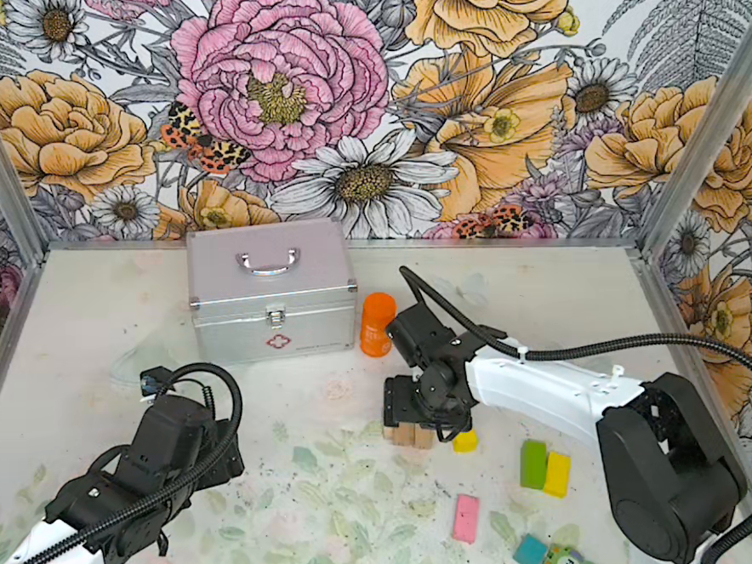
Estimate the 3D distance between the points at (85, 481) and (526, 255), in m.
0.956
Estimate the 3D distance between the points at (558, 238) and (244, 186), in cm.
62.4
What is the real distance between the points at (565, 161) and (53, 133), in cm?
88.4
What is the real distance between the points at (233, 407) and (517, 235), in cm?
82.9
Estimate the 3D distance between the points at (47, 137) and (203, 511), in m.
0.669
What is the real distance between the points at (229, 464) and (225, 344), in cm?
29.9
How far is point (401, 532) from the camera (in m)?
0.888
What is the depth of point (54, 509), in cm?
55.7
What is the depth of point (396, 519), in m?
0.901
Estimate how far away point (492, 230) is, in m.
1.274
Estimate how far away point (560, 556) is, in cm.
85.1
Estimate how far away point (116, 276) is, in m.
1.206
